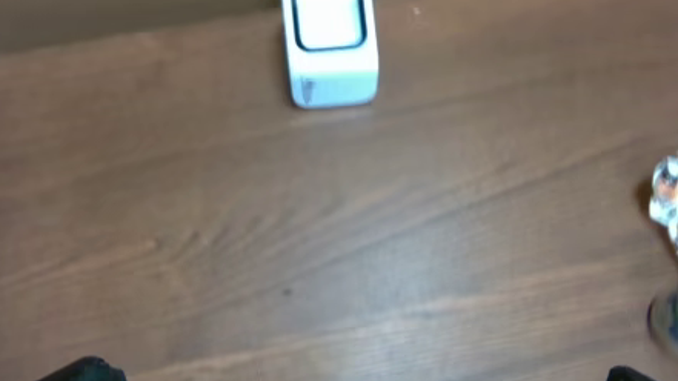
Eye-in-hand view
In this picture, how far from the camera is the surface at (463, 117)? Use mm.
544 mm.

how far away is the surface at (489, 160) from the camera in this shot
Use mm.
524 mm.

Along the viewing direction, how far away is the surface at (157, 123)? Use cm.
53.6 cm.

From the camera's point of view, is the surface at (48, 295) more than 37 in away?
No.

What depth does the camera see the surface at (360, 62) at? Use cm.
49.5 cm.

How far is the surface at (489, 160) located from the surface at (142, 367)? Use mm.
391 mm.

